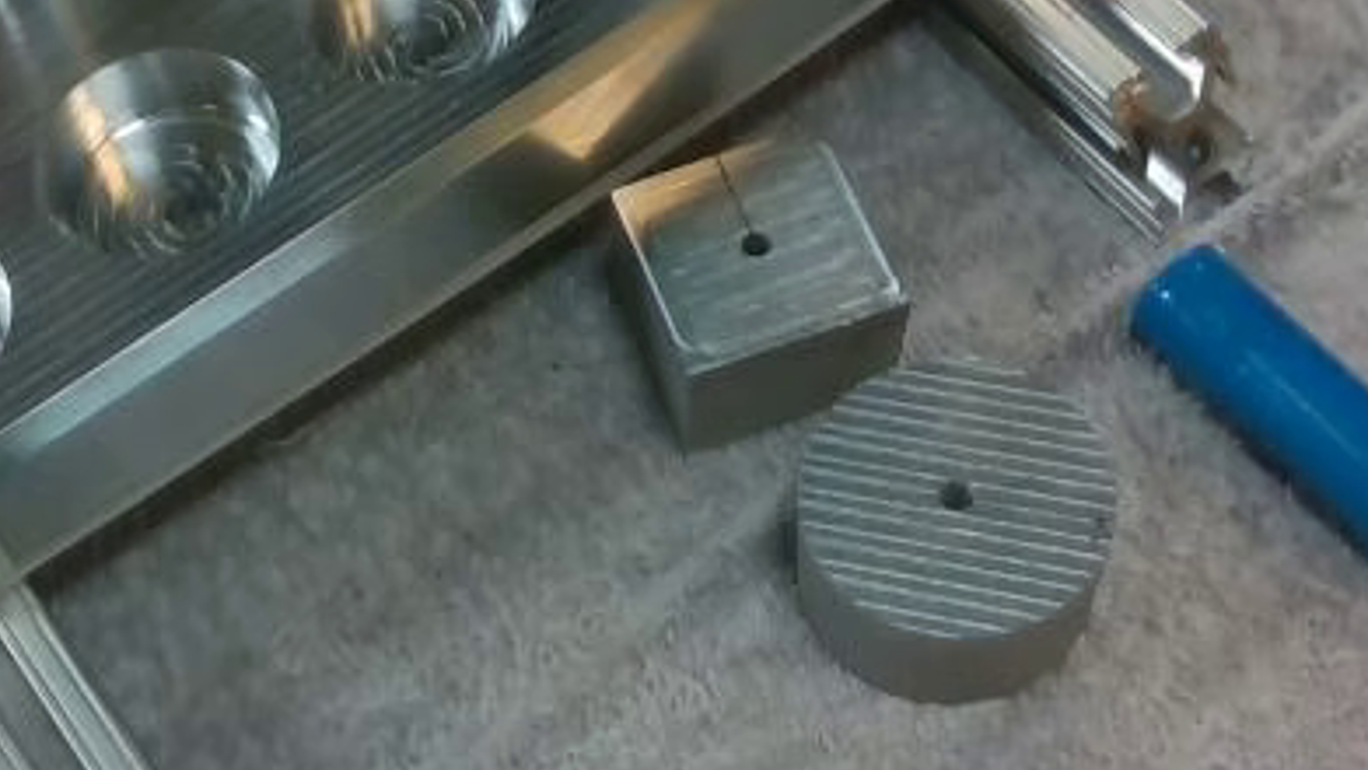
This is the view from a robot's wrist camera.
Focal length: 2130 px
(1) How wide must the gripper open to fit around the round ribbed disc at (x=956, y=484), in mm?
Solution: 47 millimeters
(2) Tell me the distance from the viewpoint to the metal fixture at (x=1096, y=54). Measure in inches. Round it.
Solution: 15 inches
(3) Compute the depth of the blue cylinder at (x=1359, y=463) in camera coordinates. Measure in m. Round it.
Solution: 0.34 meters
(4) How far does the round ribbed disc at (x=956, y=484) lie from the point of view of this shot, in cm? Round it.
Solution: 34 centimeters
